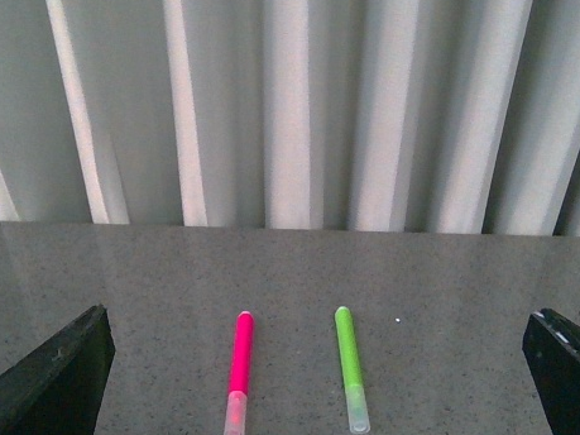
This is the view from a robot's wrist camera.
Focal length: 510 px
Compute the x-y correction (end-effector frame, no approach) needed to point the gripper at the pink pen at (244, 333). I need it in millimetres. Tell me briefly. About 31 millimeters to the left and 265 millimeters down.
remaining fingertip advance to the pink pen, in millimetres? Tell me briefly. Close to 273 millimeters.
